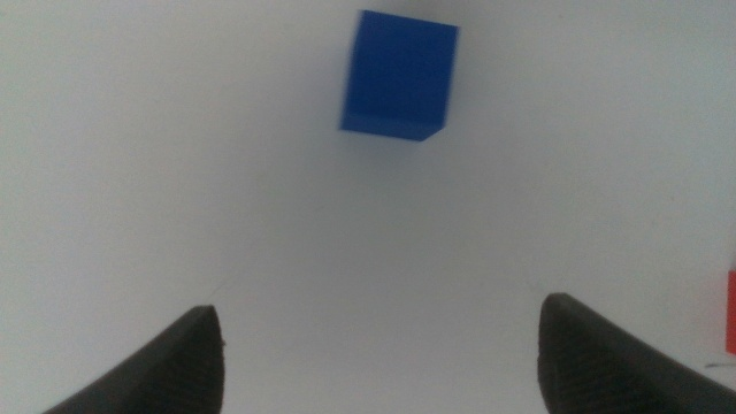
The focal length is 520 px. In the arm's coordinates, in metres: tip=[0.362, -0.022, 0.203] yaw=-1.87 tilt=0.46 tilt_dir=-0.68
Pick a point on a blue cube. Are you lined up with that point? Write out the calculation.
Blue cube: pixel (397, 75)
Spot straight below the gripper: (321, 283)
Gap right in the picture ≈ 0.033 m
Gap up in the picture ≈ 0.099 m
Picture right, in the arm's axes = (cos(yaw), sin(yaw)) = (cos(-1.87), sin(-1.87)) = (-0.295, -0.956)
Picture up, in the arm's axes = (-sin(yaw), cos(yaw)) = (0.956, -0.295)
Move = gap right × picture right + gap up × picture up = 0.033 × (-0.295, -0.956) + 0.099 × (0.956, -0.295) = (0.085, -0.061) m
Target = tip + move = (0.362, -0.022) + (0.085, -0.061) = (0.447, -0.083) m
Length of the move = √(0.085² + (-0.061)²) = 0.105 m
Lined up (within 0.02 m)? 0.105 ≥ 0.02, so no
